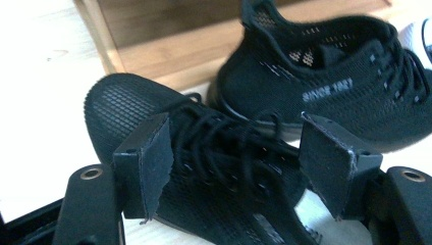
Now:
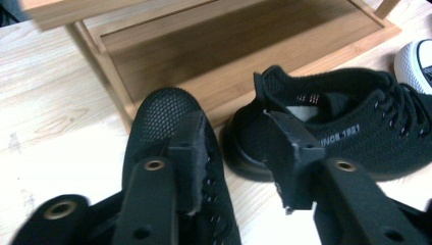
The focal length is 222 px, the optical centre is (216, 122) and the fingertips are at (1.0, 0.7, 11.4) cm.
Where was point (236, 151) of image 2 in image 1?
[224, 107]
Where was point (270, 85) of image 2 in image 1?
[260, 17]
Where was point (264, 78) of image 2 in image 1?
[252, 8]
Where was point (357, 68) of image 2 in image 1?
[357, 16]
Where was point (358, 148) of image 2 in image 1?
[349, 107]
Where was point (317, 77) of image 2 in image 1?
[313, 24]
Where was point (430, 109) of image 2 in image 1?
[429, 79]
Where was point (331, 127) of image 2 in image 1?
[322, 76]
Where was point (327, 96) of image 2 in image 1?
[322, 48]
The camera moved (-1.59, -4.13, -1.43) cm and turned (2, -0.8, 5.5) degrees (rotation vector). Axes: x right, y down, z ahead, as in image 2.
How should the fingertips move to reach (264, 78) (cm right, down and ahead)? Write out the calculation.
Match in image 1: (252, 8)
Lens distortion: small
Corrected for the turn = (252, 8) rotated by (-2, 0.8, -5.5) degrees = (244, 14)
Shift in y = 14 - 78 = -64 px
Pixels from centre = 14 - 122 = -108 px
Depth = (focal length * move down - pixels from centre * move ahead) / shift = (222 * (-4.13) - (-108) * (-1.43)) / (-64) = (-916.86 - 154.44) / (-64) = -1071.3 / (-64) = 16.7 cm
Right of the camera = (x - centre x) * depth / focal length = (264 - 216) * 16.7 / 222 = 3.6 cm
Down from the camera = (y - centre y) * depth / focal length = (78 - 122) * 16.7 / 222 = -3.3 cm
Offset = (right, down, depth) - fingertips = (3.6, -3.3, 16.7) - (1.0, 0.7, 11.4) = (2.6, -4.0, 5.3) cm
If I closed now, would that point be between the fingertips? no
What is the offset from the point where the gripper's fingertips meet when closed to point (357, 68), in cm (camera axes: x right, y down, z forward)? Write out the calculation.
Match in image 1: (357, 16)
Lens distortion: small
Corrected for the turn = (357, 16) rotated by (-2, 0.8, -5.5) degrees = (349, 12)
Shift in y = 12 - 68 = -56 px
Pixels from centre = 12 - 122 = -110 px
Depth = (focal length * move down - pixels from centre * move ahead) / shift = (222 * (-4.13) - (-110) * (-1.43)) / (-56) = (-916.86 - 157.3) / (-56) = -1074.16 / (-56) = 19.2 cm
Right of the camera ~ 12.4 cm
Down from the camera ~ -4.7 cm
Offset = (right, down, depth) - fingertips = (12.4, -4.7, 19.2) - (1.0, 0.7, 11.4) = (11.4, -5.4, 7.8) cm
If I closed now, would that point be between the fingertips? no
